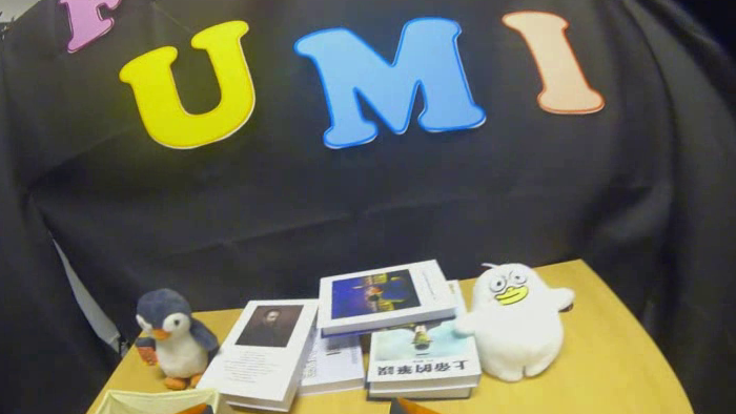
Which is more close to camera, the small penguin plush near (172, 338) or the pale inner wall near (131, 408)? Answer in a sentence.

Comparing how far the small penguin plush near (172, 338) and the pale inner wall near (131, 408) are from the camera, the nearer is the pale inner wall.

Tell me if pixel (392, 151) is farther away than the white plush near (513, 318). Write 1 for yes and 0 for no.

1

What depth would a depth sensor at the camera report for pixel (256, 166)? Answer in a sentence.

The depth at pixel (256, 166) is 0.786 m.

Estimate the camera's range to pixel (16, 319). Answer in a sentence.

The camera sees pixel (16, 319) at a depth of 0.538 m.

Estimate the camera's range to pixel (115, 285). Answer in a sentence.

The camera is separated from pixel (115, 285) by 0.862 m.

